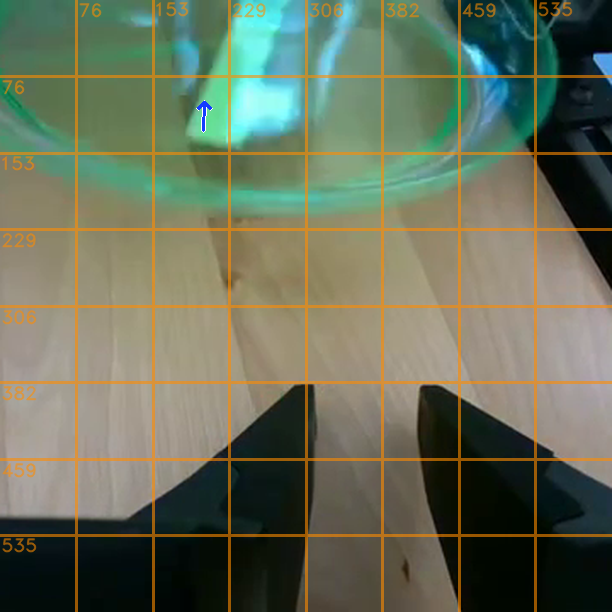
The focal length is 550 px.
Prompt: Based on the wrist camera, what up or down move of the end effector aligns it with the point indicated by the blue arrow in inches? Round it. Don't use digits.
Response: up two inches

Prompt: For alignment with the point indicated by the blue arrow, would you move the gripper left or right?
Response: left

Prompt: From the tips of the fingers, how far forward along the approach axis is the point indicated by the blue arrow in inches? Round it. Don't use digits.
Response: two inches

